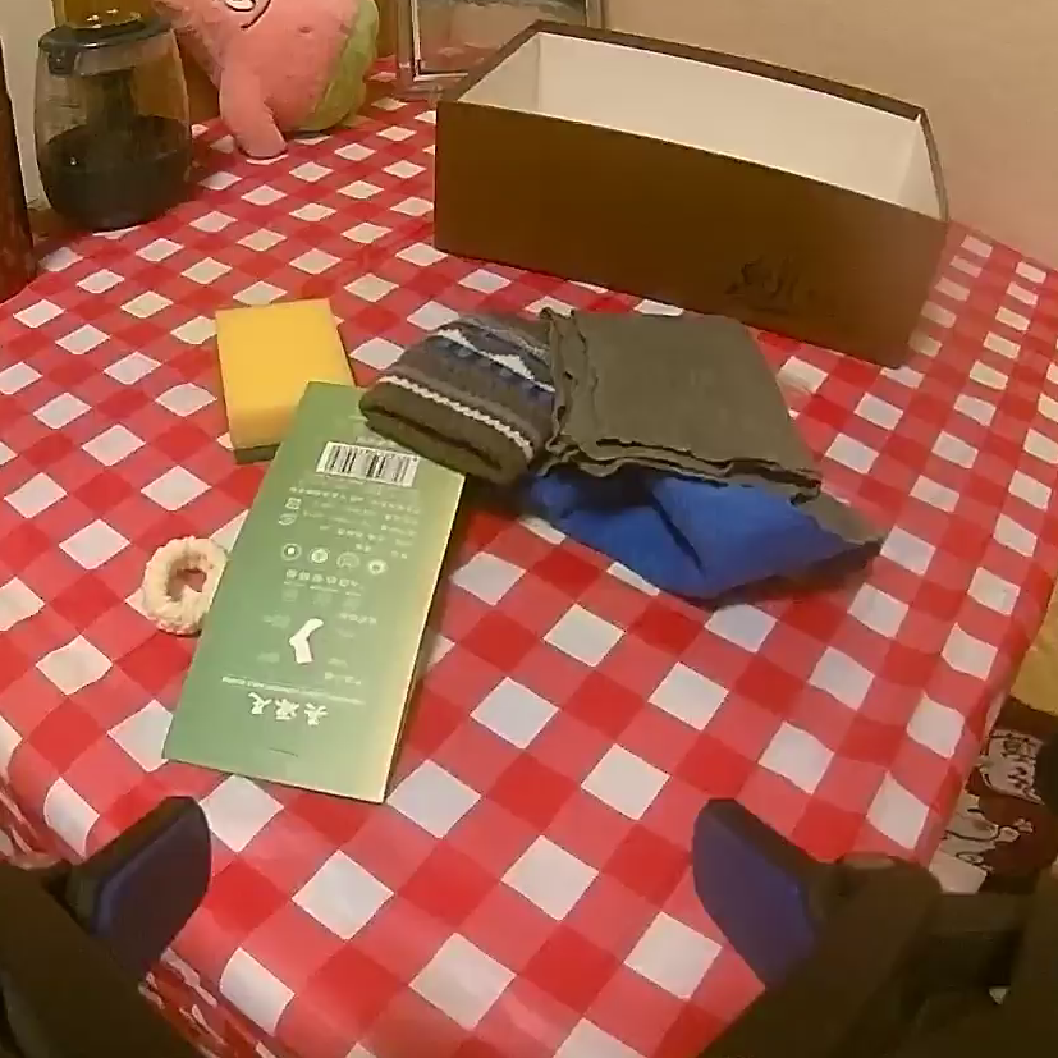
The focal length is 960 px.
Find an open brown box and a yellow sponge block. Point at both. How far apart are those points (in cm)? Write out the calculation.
Open brown box: pixel (683, 206), depth ≈ 55.9 cm
Yellow sponge block: pixel (279, 372), depth ≈ 50.1 cm
Offset across the image ≈ 27.1 cm
Depth offset = 55.9 − 50.1 = 5.8 cm
Distance = √(offset across the image² + depth offset²) = √(27.1² + 5.8²) = 27.7 cm
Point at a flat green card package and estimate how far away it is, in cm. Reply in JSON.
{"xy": [324, 590], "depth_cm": 40.7}
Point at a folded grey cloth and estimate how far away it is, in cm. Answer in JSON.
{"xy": [671, 399], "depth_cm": 47.5}
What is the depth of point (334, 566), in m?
0.415
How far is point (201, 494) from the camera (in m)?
0.479
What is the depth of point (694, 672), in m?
0.414
